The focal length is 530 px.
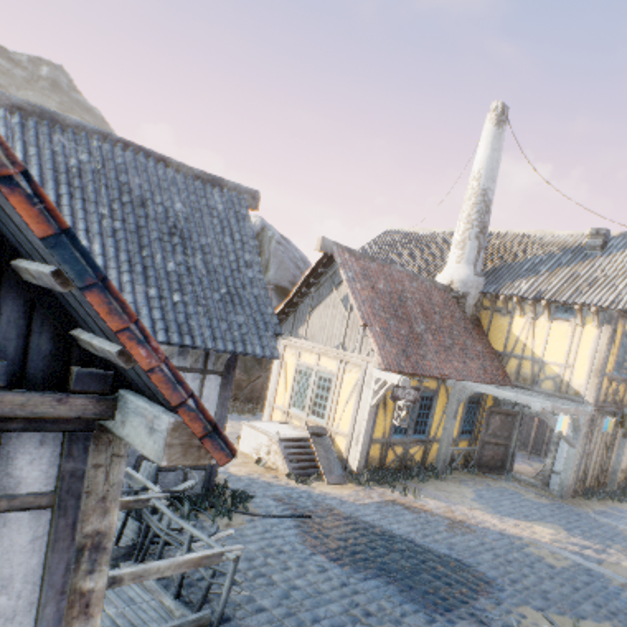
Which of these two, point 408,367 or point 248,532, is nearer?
point 248,532

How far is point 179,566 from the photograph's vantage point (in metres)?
5.29

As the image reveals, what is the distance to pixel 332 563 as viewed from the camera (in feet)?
26.4

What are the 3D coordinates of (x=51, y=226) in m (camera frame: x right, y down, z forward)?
(-0.96, -0.30, 2.21)

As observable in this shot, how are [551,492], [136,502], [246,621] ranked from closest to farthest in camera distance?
[246,621] → [136,502] → [551,492]

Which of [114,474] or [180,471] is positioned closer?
[114,474]

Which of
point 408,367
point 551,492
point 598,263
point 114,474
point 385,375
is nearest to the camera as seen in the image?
point 114,474

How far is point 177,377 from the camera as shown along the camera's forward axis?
2597 millimetres

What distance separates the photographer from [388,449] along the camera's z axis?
13670 millimetres

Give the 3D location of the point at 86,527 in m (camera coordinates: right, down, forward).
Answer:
(-1.39, 1.34, 3.32)

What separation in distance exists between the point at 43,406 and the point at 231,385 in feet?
24.2

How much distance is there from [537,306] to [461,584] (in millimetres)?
11096

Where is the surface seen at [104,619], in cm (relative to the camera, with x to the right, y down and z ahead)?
(-225, 335, 567)

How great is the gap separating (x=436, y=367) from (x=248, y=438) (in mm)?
5355

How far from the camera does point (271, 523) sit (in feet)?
30.5

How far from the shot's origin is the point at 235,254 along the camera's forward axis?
34.3ft

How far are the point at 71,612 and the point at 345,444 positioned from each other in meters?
10.4

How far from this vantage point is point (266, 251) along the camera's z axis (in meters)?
21.7

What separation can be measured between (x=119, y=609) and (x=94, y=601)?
3.01 meters

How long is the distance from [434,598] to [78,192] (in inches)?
324

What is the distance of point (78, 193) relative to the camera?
892 centimetres

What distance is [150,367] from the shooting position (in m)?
2.49
